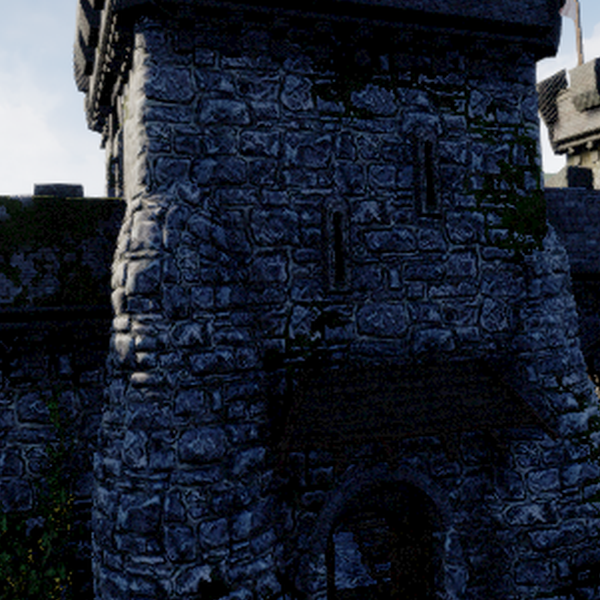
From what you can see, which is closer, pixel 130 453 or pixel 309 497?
pixel 130 453

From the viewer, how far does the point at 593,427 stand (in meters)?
15.6

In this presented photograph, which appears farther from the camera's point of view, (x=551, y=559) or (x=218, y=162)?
(x=551, y=559)

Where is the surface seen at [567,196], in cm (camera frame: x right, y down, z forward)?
(809, -323, 1952)

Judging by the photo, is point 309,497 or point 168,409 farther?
point 309,497

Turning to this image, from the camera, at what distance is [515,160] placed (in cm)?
1542

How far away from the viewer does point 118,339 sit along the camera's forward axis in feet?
40.0

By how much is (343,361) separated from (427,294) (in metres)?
2.52

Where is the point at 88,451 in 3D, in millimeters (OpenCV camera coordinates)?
(-4869, 3405, 14942)

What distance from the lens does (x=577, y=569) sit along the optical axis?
15024 mm

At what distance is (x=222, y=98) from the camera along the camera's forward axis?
1278cm

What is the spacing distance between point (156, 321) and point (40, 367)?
13.8 feet

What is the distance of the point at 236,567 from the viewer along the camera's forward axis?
12.0 m

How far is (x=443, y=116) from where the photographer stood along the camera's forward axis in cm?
1470

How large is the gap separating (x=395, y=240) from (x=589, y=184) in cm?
1480

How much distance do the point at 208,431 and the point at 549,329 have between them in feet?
27.8

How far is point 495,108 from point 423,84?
2013 millimetres

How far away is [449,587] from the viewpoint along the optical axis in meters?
14.6

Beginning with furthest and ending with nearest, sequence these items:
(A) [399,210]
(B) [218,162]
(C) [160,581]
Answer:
(A) [399,210] → (B) [218,162] → (C) [160,581]

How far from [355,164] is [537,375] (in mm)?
6416

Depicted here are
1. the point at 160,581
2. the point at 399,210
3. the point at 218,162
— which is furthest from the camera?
the point at 399,210

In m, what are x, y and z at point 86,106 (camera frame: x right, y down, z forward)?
(-7.41, -6.73, 21.18)

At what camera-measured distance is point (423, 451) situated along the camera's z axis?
14.5m
